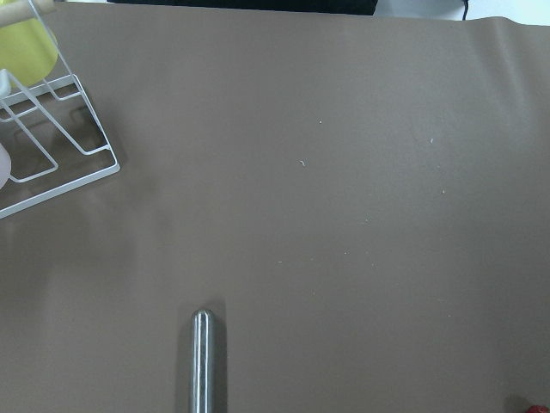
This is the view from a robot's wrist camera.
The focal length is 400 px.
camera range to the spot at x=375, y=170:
49.2 centimetres
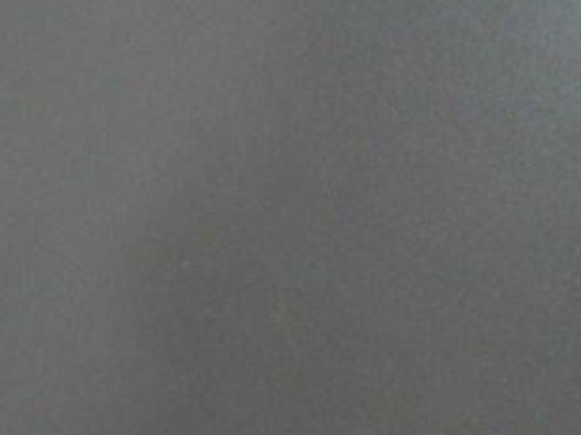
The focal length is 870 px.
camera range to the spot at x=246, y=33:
25.2 centimetres
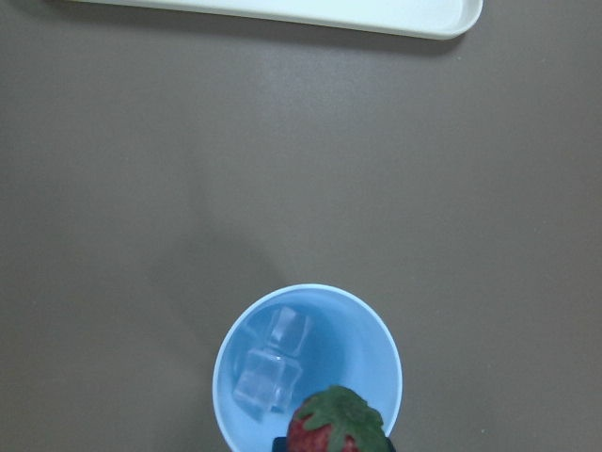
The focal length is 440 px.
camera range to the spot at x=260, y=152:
26.8 centimetres
